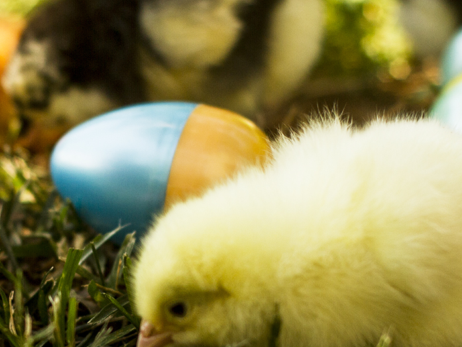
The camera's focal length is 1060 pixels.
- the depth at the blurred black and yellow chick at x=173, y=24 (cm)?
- Approximately 33.3 cm
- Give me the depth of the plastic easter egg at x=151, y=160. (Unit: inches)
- Approximately 10.6 in
